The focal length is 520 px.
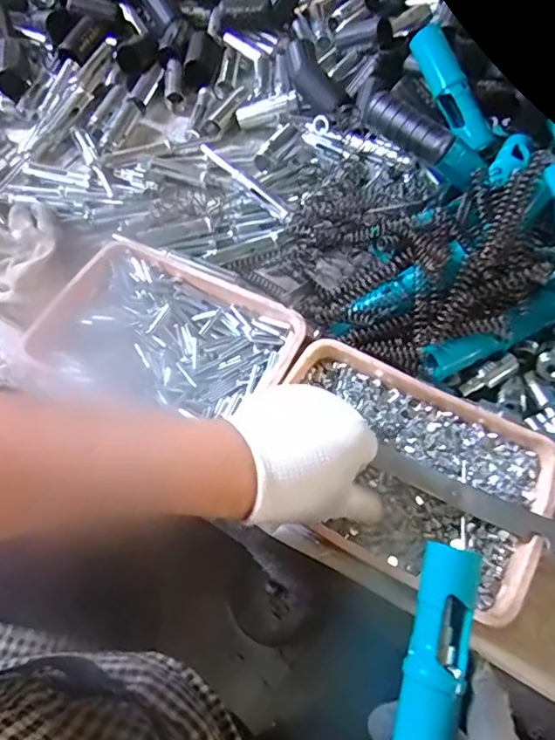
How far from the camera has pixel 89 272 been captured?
17.65 inches

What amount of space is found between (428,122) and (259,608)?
0.777 meters

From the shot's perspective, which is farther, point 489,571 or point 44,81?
point 44,81

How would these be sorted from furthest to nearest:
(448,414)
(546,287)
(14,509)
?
(546,287), (448,414), (14,509)

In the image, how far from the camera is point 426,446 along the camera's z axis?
0.385m

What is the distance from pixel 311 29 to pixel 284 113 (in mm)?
185

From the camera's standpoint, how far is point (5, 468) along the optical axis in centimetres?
28.3

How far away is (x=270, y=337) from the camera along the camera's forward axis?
43.5cm

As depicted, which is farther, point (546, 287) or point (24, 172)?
point (24, 172)

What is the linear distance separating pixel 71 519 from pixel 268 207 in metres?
0.356

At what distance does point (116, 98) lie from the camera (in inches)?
23.44

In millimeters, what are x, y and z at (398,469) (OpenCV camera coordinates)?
(87, 72, 372)

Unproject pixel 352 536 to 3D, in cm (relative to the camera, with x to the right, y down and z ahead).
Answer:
(5.2, 11.6, 36.0)

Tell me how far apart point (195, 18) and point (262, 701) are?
999mm

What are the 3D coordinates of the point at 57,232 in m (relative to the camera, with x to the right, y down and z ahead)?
(-0.204, -0.127, 0.478)

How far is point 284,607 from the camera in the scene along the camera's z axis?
0.885 meters

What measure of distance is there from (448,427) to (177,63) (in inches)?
21.02

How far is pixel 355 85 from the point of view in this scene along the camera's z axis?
56.0cm

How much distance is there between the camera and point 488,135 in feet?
1.577

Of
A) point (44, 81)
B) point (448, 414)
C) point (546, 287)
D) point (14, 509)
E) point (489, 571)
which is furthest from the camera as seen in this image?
point (44, 81)

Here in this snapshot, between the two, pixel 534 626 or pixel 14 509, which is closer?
pixel 14 509

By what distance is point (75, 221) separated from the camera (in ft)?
1.680

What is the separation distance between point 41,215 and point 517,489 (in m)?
0.468
